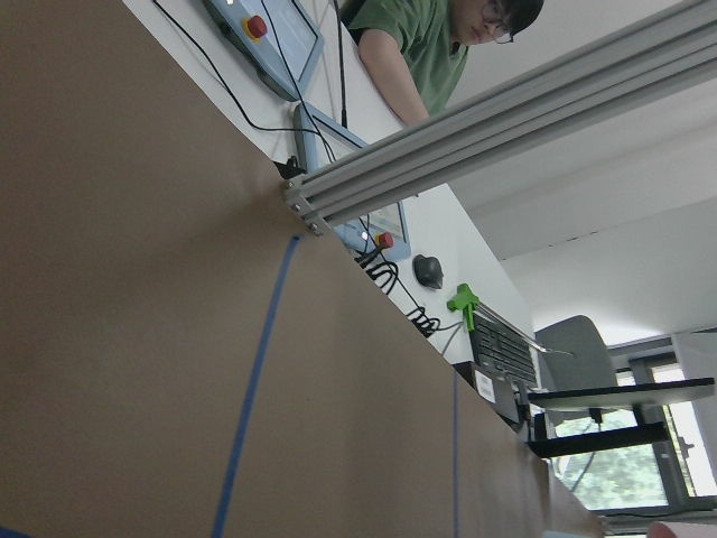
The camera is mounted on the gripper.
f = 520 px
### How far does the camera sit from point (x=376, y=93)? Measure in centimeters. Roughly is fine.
118 cm

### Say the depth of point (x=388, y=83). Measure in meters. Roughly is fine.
1.17 m

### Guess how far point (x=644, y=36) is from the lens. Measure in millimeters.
399 mm

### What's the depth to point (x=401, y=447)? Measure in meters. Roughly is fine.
0.64 m

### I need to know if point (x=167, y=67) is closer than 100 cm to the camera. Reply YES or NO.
YES

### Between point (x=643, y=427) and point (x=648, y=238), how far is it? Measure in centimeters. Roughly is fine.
134 cm

